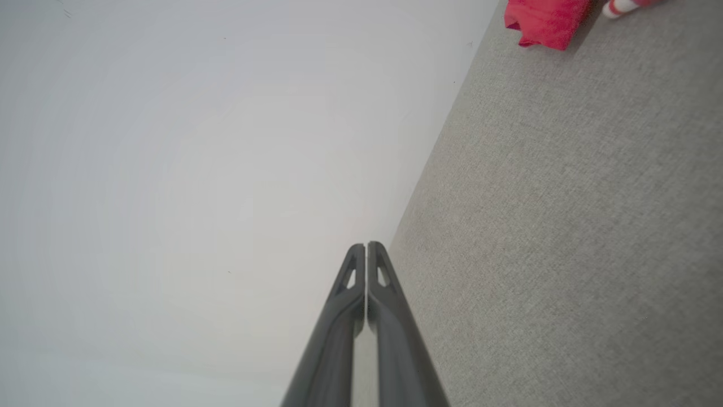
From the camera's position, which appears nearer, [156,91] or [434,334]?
[434,334]

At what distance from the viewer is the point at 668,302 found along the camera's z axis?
111mm

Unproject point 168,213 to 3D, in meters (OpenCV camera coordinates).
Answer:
(-0.410, 0.025, 0.594)

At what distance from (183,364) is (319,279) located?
0.499 metres

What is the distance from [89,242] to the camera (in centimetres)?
59.3

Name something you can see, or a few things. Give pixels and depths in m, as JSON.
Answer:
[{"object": "garment", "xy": [545, 21], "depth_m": 0.178}]

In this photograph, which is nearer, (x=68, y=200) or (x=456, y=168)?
(x=456, y=168)

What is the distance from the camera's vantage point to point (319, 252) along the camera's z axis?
0.685 meters

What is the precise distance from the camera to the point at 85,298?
652mm

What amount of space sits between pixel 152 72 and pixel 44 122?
23.2 cm

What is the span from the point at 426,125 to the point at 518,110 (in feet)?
1.197

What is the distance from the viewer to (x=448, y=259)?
0.270m

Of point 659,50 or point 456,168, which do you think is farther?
point 456,168

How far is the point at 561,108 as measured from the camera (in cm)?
18.6

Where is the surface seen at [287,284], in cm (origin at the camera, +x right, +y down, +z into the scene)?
(-18.3, 20.7, 70.5)

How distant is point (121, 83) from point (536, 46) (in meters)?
0.605

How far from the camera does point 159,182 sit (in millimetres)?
560

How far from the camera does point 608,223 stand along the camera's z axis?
0.140m
